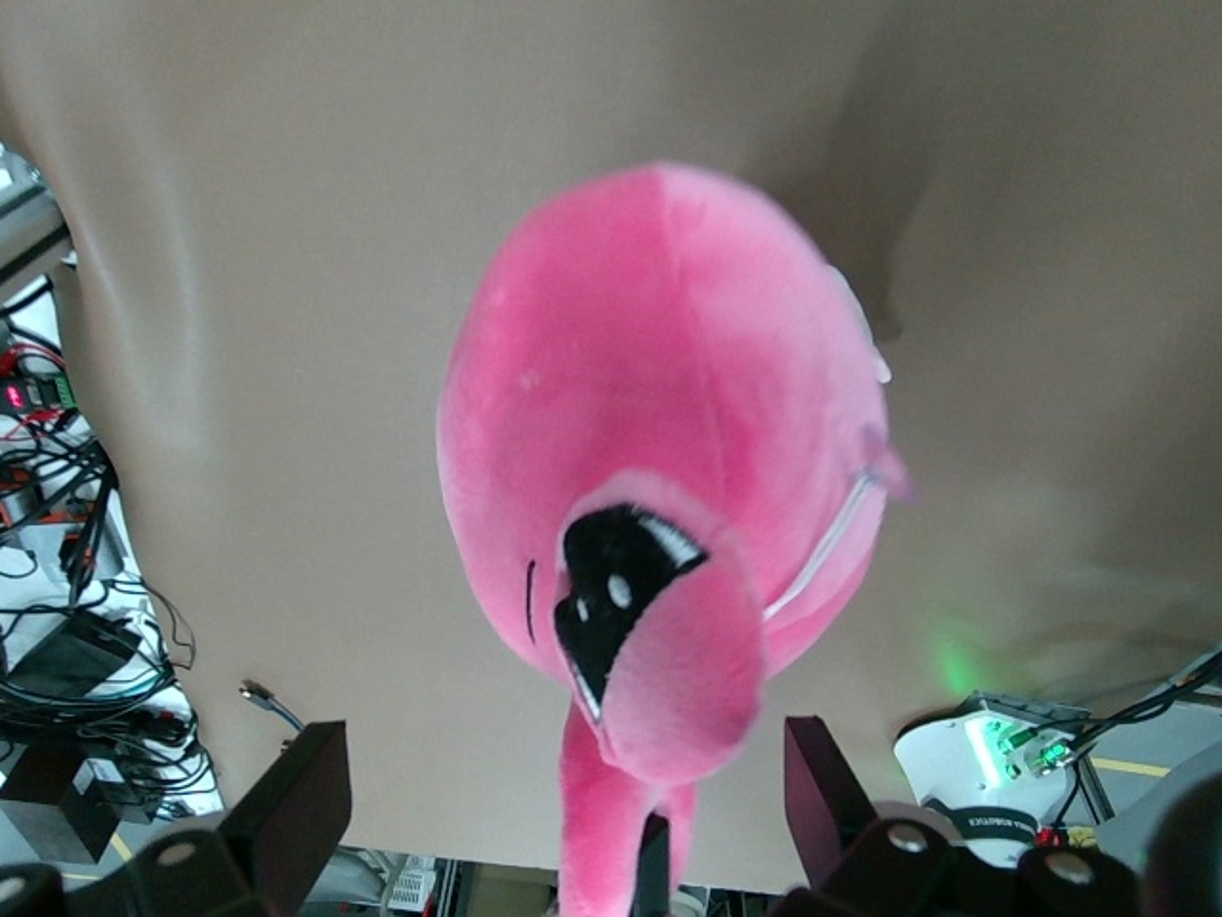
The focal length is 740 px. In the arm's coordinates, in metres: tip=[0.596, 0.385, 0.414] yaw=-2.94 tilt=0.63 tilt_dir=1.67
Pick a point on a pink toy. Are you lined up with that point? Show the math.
Pink toy: at (663, 457)
Spot straight below the gripper: (577, 636)
Gap right in the picture ~ 0.020 m
Gap up in the picture ~ 0.021 m
Picture right, in the arm's axes = (cos(yaw), sin(yaw)) = (cos(-2.94), sin(-2.94)) = (-0.980, -0.200)
Picture up, in the arm's axes = (-sin(yaw), cos(yaw)) = (0.200, -0.980)
Move = gap right * picture right + gap up * picture up = 0.020 * (-0.980, -0.200) + 0.021 * (0.200, -0.980) = (-0.015, -0.025) m
Goal = tip + move = (0.596, 0.385) + (-0.015, -0.025) = (0.581, 0.360) m
Length of the move = sqrt((-0.015)**2 + (-0.025)**2) = 0.029 m
Lined up (within 0.02 m)? 0.029 >= 0.02, so no
